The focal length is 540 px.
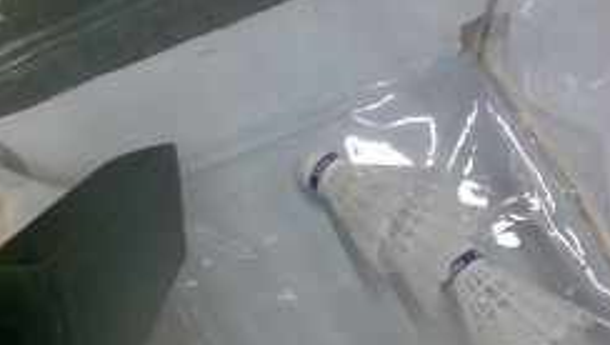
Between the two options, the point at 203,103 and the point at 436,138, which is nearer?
the point at 436,138

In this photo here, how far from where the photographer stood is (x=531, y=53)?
33.2cm

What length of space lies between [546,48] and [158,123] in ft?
0.831

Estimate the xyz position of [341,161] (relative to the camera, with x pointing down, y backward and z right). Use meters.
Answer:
(-0.007, -0.305, 0.021)

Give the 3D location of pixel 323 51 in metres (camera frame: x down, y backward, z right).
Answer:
(-0.080, -0.354, 0.013)

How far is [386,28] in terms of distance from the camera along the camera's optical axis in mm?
353

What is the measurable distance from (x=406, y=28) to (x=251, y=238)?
168 mm

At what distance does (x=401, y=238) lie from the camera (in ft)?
1.004

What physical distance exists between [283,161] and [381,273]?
0.292 ft

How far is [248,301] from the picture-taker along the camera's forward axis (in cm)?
30.9

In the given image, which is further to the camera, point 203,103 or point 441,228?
point 203,103

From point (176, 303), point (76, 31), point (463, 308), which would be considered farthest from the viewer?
point (76, 31)

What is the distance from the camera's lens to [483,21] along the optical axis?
286 mm

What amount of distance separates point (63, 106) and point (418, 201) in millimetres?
238

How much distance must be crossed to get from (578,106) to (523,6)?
80 millimetres

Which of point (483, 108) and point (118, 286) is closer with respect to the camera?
point (118, 286)

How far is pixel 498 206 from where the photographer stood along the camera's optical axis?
11.94 inches

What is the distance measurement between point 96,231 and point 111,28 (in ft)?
4.089

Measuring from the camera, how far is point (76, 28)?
1.227 meters

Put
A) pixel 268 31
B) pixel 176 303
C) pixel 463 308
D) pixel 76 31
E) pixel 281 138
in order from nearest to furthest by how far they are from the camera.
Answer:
1. pixel 463 308
2. pixel 176 303
3. pixel 281 138
4. pixel 268 31
5. pixel 76 31

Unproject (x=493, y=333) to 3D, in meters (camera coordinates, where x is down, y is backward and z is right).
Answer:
(0.085, -0.282, 0.100)

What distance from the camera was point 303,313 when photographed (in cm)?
30.2

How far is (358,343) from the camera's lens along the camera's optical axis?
292 mm
